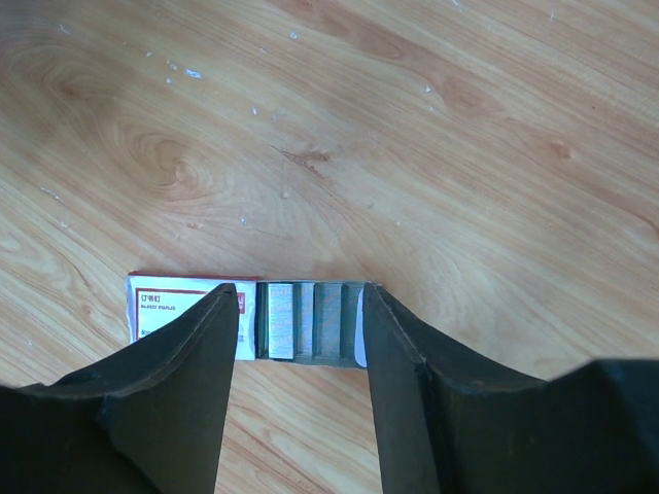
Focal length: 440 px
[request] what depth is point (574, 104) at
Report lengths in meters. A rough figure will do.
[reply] Point (574, 104) sits about 0.20 m away.
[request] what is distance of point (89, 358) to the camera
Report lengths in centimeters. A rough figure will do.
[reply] Somewhere near 23 cm.
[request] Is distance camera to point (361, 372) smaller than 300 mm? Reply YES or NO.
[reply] YES
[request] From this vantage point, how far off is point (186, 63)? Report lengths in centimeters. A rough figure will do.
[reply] Point (186, 63) sits about 22 cm away.
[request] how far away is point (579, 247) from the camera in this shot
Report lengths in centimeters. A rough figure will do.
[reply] The camera is 20 cm from point (579, 247).
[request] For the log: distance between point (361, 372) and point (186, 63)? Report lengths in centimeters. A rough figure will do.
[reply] Close to 18 cm.
